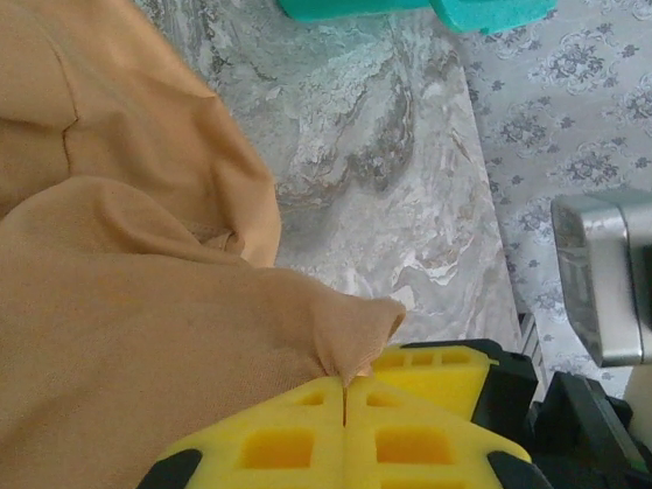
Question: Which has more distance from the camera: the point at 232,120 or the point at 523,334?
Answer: the point at 523,334

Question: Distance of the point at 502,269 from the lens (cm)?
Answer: 52.5 cm

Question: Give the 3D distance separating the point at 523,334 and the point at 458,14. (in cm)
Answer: 49.3 cm

